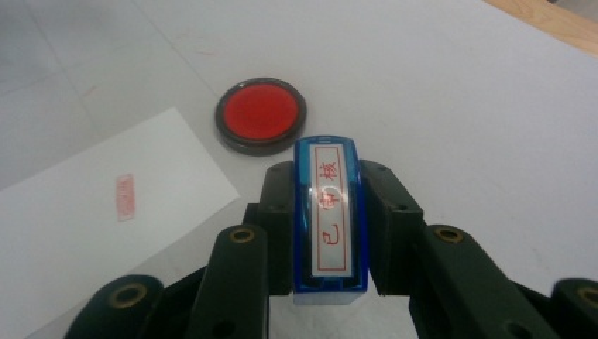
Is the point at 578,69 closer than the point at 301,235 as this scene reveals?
No

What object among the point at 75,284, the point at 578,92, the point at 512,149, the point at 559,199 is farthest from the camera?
the point at 578,92

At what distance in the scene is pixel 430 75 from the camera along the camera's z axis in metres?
0.270

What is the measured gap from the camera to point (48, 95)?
0.841ft

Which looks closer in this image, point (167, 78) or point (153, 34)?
point (167, 78)

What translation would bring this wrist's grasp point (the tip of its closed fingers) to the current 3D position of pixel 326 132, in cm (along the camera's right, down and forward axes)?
(1.3, -3.5, 12.4)

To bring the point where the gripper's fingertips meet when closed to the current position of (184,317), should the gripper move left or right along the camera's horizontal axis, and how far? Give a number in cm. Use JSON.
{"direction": "left", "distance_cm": 3.2}

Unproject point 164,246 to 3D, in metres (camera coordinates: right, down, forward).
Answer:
(-0.083, 0.048, 0.189)

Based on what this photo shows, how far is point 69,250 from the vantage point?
18.8cm

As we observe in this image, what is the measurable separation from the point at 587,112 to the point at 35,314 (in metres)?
0.408

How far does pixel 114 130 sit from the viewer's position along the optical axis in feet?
0.776

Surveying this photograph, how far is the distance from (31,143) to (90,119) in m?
0.043

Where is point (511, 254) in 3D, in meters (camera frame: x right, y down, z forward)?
(0.130, 0.053, 0.186)

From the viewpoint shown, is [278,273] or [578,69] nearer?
[278,273]

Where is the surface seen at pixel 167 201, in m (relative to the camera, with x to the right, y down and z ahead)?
(-0.088, 0.022, 0.205)

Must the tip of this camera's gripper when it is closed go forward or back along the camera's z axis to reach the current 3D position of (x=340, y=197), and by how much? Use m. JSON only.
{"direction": "back", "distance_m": 0.024}

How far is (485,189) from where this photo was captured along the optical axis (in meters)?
0.210

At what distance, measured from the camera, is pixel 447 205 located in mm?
203

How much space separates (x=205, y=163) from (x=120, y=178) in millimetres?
59

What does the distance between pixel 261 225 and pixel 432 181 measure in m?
0.171

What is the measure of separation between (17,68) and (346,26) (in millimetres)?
307

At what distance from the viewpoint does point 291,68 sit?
0.274m

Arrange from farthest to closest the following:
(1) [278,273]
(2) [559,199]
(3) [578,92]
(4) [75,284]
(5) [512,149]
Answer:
(3) [578,92] > (5) [512,149] > (2) [559,199] > (4) [75,284] > (1) [278,273]

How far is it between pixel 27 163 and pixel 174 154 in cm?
10.6

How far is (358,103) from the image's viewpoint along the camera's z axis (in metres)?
0.252

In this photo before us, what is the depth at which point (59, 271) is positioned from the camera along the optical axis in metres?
0.181

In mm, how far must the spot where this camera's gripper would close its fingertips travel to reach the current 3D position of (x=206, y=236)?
110
